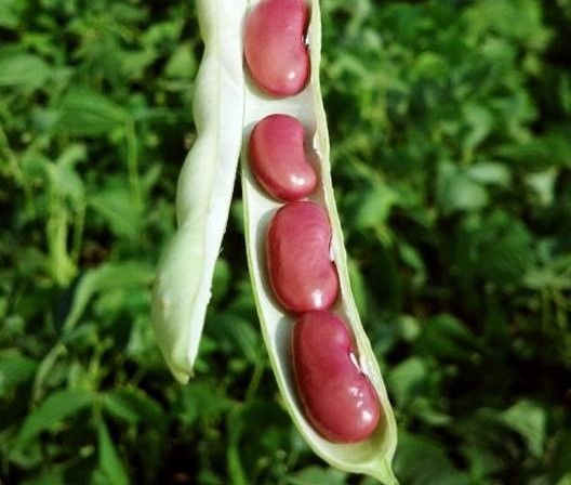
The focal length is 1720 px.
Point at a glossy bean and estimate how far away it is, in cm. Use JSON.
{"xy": [332, 380], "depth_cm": 22.1}
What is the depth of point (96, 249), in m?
0.315
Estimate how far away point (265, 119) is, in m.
0.241
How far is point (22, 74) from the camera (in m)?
0.292
